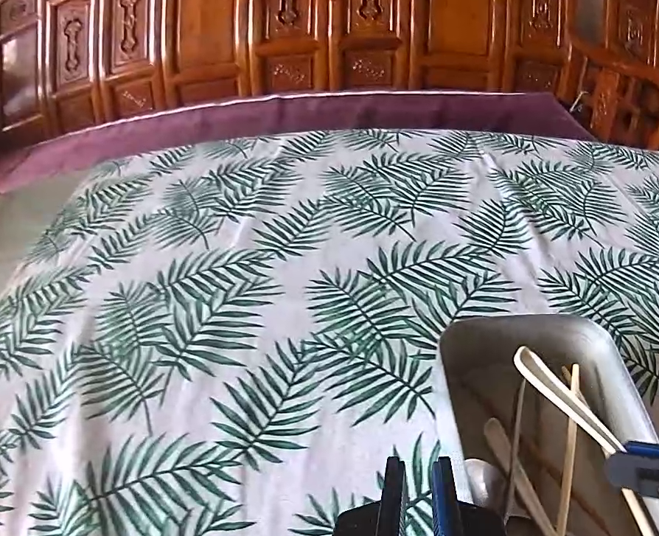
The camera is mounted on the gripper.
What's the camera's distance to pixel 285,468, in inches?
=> I'd say 10.5 inches.
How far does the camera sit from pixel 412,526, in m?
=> Around 0.227 meters.
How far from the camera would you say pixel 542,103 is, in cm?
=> Pixel 542,103 sits about 110.7 centimeters away.
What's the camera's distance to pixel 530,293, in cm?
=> 37.5 centimeters.
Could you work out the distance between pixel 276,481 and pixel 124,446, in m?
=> About 0.121 meters apart.
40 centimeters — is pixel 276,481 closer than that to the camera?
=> Yes.
